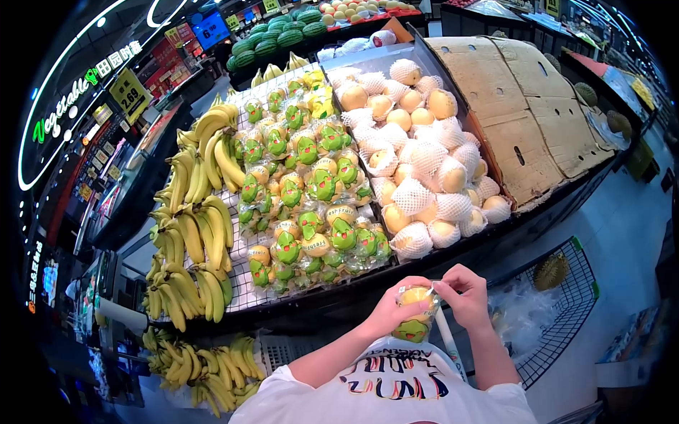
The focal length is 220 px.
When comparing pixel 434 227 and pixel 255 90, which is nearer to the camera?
pixel 434 227

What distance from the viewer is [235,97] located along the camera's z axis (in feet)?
2.877

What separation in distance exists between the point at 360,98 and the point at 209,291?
83.9cm

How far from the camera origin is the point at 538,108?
64.6 centimetres

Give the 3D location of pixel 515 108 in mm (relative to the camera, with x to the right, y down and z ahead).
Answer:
(772, -470, 665)

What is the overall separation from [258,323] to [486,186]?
1063mm

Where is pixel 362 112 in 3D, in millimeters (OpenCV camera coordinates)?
(70, -321, 657)

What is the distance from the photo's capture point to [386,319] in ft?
1.071

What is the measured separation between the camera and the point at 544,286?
2.290 feet

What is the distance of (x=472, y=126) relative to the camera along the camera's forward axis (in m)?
0.604

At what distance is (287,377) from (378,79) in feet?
2.847

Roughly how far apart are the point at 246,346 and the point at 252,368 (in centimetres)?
10.8

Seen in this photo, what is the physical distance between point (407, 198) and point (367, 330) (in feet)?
1.211

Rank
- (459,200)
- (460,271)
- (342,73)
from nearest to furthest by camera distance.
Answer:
1. (460,271)
2. (459,200)
3. (342,73)

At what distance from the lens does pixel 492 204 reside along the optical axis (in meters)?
0.547

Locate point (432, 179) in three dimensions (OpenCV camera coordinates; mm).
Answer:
(268, -96, 597)

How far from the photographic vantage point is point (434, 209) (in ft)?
1.915

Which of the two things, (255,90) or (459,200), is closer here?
(459,200)

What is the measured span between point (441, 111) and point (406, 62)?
22.7cm

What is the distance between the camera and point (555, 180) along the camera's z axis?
570 millimetres

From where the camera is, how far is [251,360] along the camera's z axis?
2.536 feet

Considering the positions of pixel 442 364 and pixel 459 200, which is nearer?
pixel 442 364

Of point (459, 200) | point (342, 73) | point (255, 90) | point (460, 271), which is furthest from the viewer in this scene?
point (255, 90)
